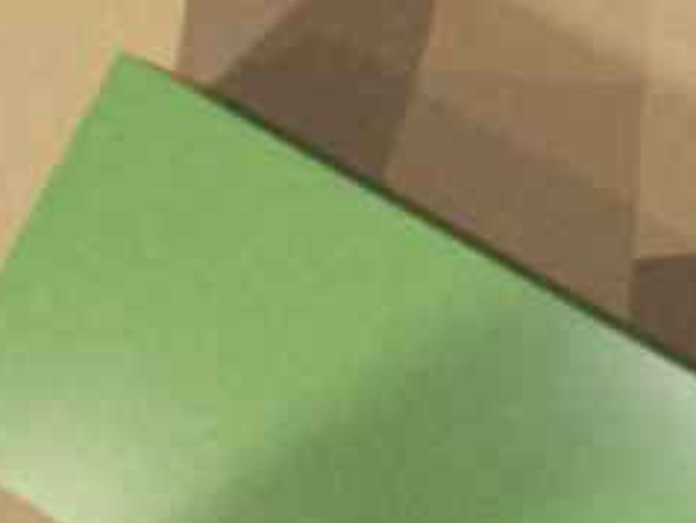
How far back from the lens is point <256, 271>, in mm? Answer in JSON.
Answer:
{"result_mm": 89}
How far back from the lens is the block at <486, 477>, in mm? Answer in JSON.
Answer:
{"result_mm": 84}
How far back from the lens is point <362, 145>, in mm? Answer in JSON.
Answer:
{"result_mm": 105}
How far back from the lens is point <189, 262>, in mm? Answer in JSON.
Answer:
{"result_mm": 90}
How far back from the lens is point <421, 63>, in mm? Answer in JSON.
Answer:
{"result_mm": 103}
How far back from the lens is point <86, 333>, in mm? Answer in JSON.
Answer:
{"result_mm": 92}
